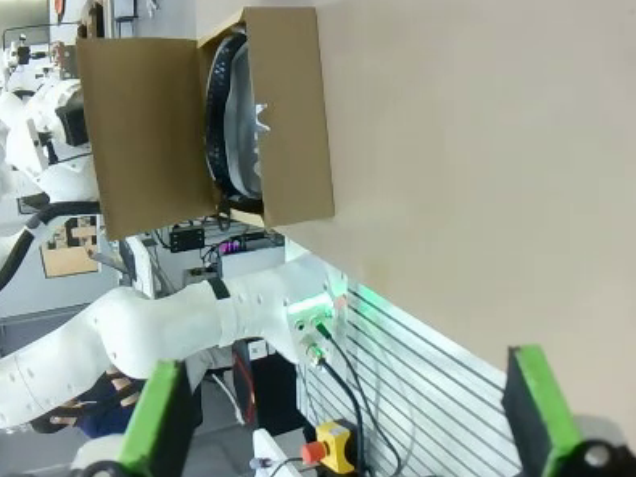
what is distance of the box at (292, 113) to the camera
24.6 inches

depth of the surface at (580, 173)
13.8 inches

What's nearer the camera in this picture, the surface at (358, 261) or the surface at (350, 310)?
the surface at (358, 261)

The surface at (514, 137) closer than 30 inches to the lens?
yep

